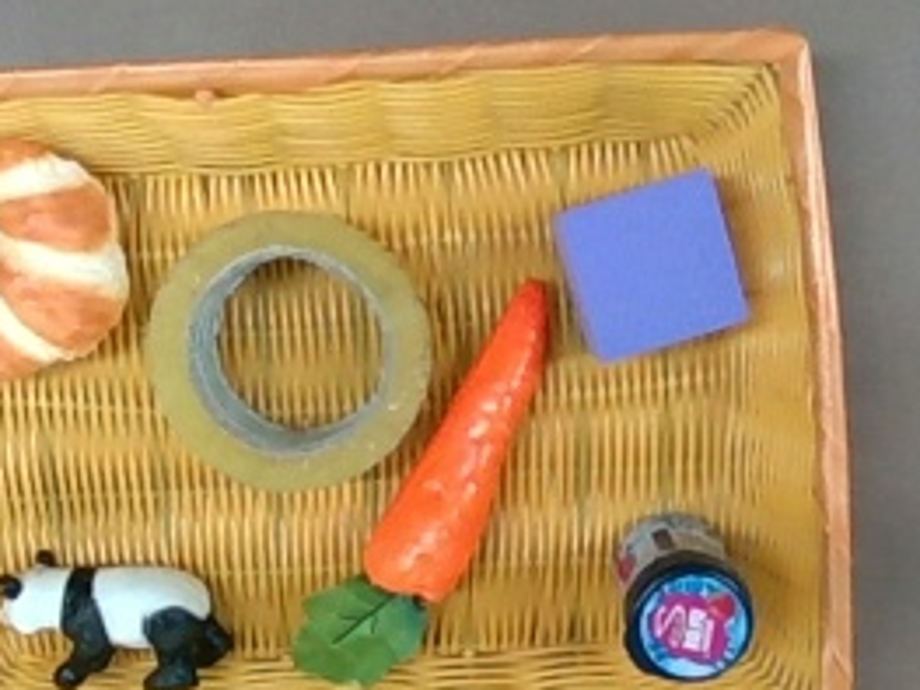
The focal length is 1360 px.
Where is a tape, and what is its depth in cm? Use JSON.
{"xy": [281, 460], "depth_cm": 54.2}
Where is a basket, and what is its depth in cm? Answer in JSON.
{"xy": [446, 148], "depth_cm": 56.5}
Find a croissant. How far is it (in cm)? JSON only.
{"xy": [43, 285], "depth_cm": 53.3}
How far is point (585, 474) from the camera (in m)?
0.589
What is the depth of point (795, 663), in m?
0.555
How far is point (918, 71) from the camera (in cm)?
57.4
